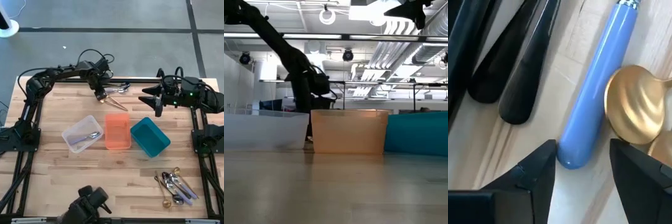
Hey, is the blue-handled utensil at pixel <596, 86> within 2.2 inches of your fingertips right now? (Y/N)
Y
